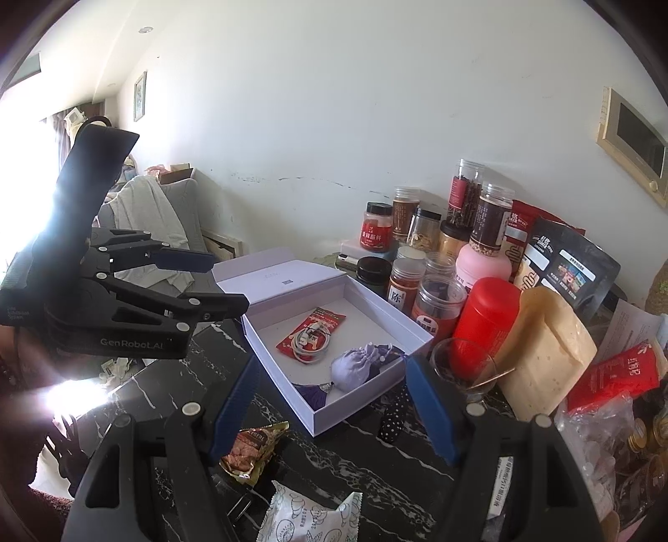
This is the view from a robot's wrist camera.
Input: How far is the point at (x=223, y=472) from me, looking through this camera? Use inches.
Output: 9.1 inches
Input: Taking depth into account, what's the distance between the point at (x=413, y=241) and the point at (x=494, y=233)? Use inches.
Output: 7.1 inches
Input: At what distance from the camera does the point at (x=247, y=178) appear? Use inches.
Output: 32.6 inches
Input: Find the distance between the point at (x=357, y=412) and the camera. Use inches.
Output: 12.8 inches
